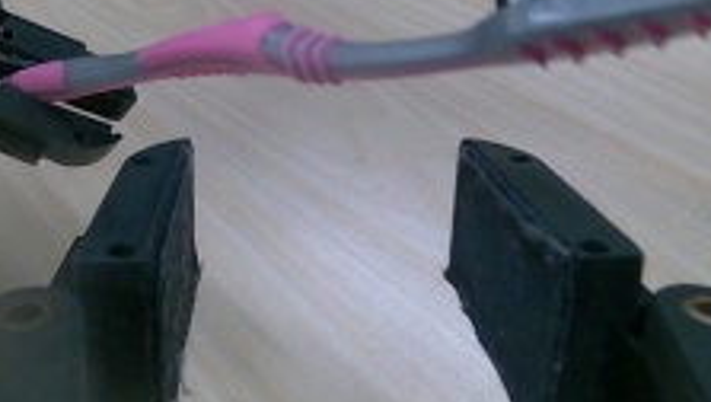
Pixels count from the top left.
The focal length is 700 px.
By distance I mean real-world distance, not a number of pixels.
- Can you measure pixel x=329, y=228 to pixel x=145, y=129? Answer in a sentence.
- The distance from pixel x=329, y=228 to pixel x=145, y=129 is 11.3 cm.
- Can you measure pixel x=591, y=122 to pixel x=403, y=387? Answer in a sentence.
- The distance from pixel x=591, y=122 to pixel x=403, y=387 is 10.5 cm.
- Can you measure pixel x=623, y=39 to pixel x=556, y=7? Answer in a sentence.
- The distance from pixel x=623, y=39 to pixel x=556, y=7 is 0.9 cm.
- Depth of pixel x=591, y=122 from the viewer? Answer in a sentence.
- The camera is separated from pixel x=591, y=122 by 23.4 cm.
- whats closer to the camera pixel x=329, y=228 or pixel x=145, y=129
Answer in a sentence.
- When pixel x=329, y=228 and pixel x=145, y=129 are compared by distance to the camera, the closer is pixel x=329, y=228.
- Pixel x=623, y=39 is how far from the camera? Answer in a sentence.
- The scene depth at pixel x=623, y=39 is 8.6 cm.
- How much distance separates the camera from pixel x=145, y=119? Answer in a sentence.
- The camera's distance to pixel x=145, y=119 comes out to 30.4 cm.
